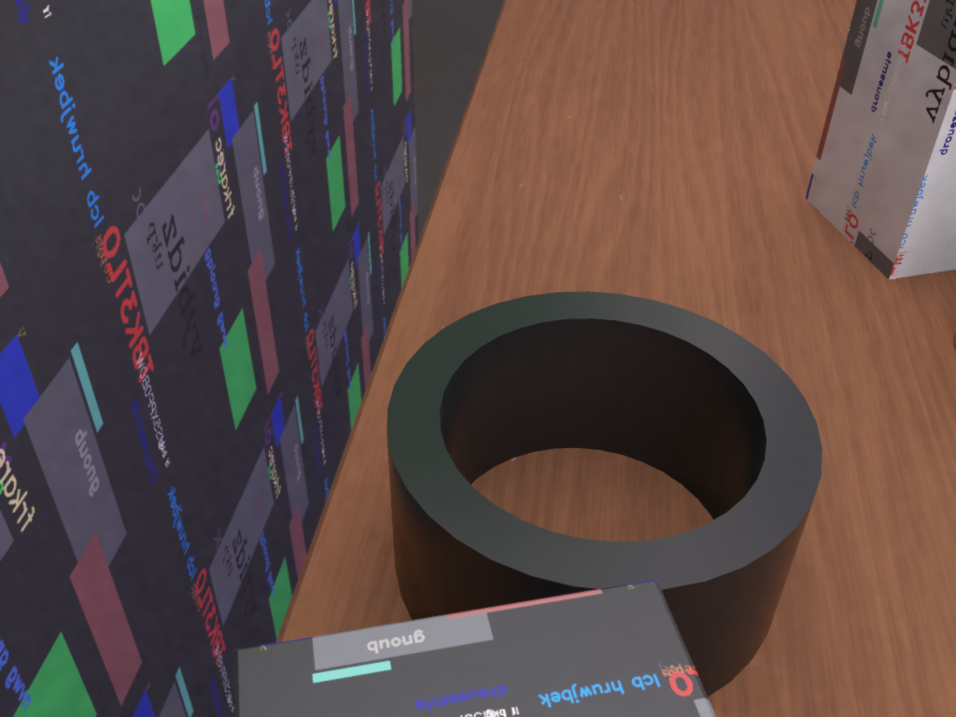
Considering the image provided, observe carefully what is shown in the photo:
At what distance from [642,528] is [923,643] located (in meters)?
0.073

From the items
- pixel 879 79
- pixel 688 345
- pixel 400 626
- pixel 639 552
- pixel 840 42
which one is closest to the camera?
pixel 400 626

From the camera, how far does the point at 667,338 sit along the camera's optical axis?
25.5 centimetres

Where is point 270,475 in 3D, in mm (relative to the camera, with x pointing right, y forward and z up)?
(-197, 921, -111)

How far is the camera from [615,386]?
0.271 m

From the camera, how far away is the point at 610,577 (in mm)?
192

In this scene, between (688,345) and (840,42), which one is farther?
(840,42)

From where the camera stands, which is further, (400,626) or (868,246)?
(868,246)

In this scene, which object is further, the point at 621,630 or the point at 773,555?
the point at 773,555

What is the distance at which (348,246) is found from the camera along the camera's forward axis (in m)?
1.131

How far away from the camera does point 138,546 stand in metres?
0.648

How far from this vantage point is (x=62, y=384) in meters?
0.530

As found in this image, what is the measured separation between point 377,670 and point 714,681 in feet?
0.360

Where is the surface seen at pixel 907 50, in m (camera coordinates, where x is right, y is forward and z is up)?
(0.145, 0.329, 0.104)

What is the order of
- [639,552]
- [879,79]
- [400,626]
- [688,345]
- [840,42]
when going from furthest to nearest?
[840,42]
[879,79]
[688,345]
[639,552]
[400,626]

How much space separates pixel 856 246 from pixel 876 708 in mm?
201

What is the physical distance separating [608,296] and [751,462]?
6.0 centimetres

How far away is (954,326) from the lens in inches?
13.29

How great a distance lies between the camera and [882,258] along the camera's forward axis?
359 millimetres

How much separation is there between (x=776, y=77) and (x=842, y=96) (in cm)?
14.1

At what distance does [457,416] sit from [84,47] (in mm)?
381

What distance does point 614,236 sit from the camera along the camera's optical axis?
379mm

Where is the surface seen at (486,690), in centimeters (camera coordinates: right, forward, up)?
(0.1, 13.9, -4.7)
